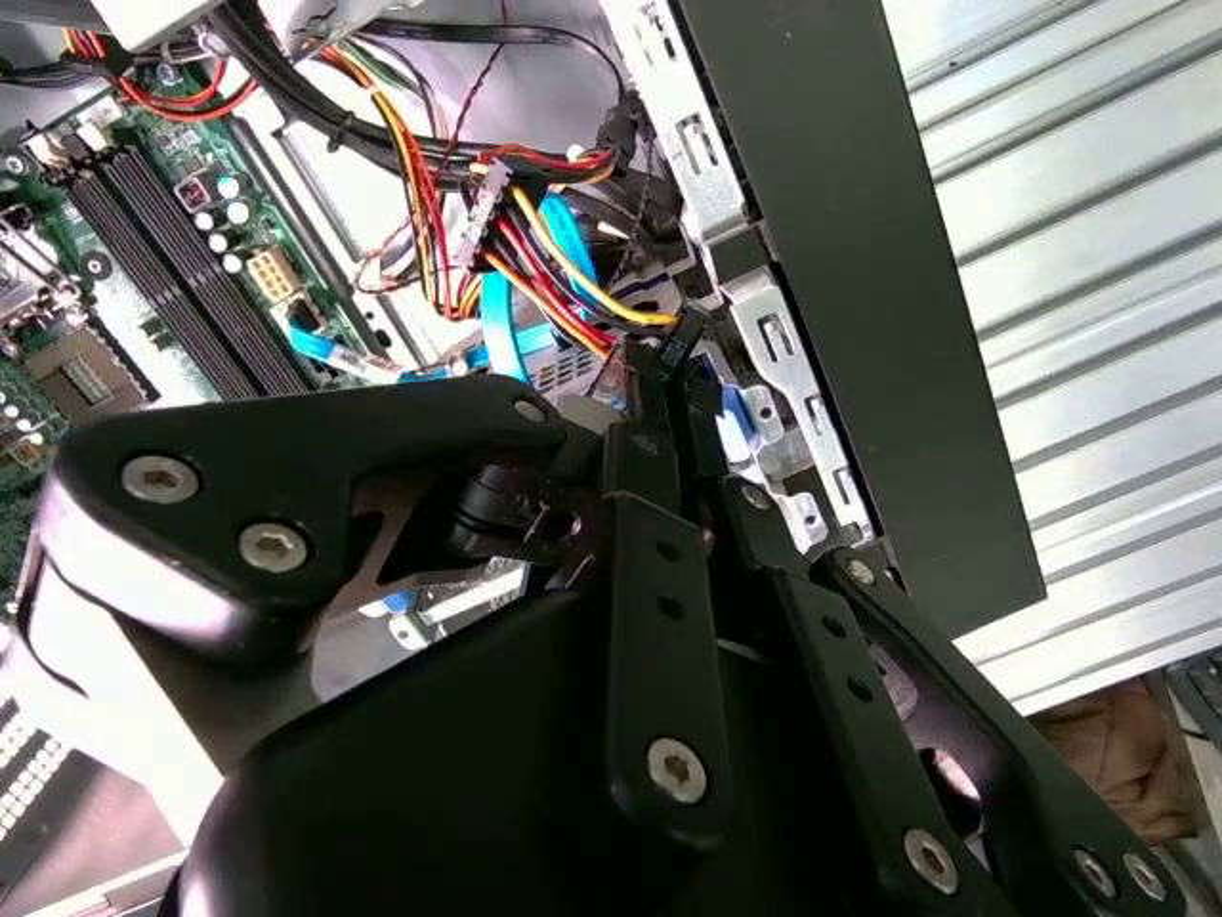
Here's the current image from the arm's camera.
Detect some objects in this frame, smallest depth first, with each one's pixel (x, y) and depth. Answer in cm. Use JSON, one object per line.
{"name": "blue flat cable", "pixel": [503, 352], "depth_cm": 18.1}
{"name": "blue flat cable", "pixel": [556, 214], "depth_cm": 21.9}
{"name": "blue flat cable", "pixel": [304, 342], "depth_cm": 28.9}
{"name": "green motherboard", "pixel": [144, 260], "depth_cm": 31.2}

